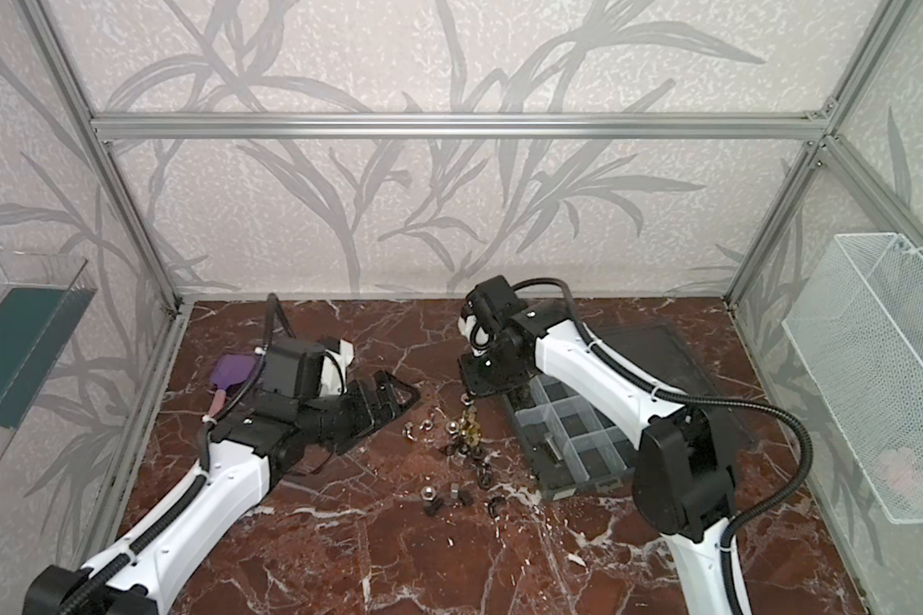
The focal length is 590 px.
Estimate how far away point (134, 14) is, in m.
0.85
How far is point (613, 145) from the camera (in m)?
1.03
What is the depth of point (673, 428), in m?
0.56
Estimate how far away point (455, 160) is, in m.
1.04
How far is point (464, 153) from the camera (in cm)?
103.6
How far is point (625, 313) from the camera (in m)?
1.23
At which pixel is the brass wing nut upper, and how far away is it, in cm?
(473, 432), 102.4 cm
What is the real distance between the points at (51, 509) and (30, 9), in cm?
71.4
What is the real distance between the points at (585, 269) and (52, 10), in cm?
100.5
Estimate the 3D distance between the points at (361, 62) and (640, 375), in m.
0.64
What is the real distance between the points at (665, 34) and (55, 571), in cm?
99.8
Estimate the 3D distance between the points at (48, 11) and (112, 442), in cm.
68.8
